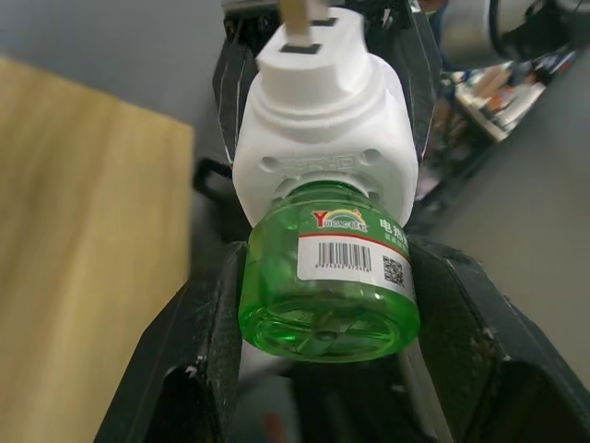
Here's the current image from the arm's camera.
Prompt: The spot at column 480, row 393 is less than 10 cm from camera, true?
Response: yes

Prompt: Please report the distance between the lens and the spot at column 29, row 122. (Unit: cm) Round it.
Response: 40 cm

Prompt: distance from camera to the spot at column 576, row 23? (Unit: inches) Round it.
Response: 9 in

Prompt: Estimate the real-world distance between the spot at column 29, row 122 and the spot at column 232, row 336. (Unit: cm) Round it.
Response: 45 cm

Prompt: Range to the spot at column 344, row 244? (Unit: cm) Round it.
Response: 7 cm

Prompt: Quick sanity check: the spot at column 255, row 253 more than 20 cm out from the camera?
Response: no

